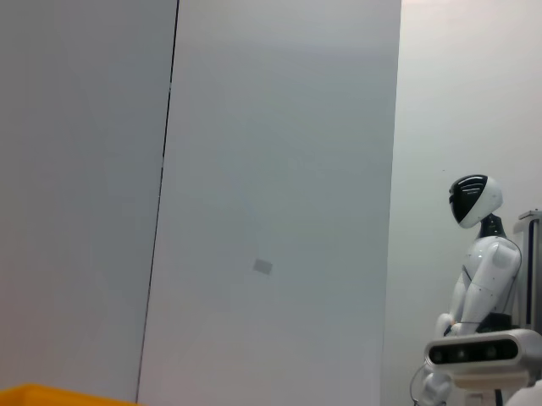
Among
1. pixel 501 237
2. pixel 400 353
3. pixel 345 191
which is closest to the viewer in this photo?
pixel 345 191

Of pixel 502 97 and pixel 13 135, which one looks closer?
pixel 13 135

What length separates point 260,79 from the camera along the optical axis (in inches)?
35.58

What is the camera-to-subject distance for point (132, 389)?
86.4 centimetres

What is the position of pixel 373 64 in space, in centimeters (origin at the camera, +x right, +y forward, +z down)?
(18.0, 86.7, -23.6)

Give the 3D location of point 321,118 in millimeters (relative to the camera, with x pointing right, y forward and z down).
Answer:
(95, 874, -147)

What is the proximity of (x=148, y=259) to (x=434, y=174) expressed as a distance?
6.342 ft

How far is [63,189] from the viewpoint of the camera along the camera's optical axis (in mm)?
668

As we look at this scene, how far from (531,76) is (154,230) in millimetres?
2212

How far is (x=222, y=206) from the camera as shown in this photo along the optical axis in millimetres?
889

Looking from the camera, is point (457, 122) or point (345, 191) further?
point (457, 122)

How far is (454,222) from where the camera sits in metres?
2.489

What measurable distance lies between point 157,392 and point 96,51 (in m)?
0.550

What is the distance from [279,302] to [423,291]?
180.5cm

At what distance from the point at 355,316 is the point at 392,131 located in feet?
1.013

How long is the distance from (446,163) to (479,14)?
0.746 m

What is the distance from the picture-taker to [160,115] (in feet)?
2.981

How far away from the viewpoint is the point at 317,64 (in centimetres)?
88.6

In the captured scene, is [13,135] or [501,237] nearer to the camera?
[13,135]

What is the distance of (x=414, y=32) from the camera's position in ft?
8.491

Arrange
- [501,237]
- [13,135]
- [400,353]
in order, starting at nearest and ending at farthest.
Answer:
[13,135] < [501,237] < [400,353]

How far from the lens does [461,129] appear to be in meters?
2.496

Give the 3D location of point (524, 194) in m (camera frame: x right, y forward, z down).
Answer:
(1.205, 2.422, -0.053)
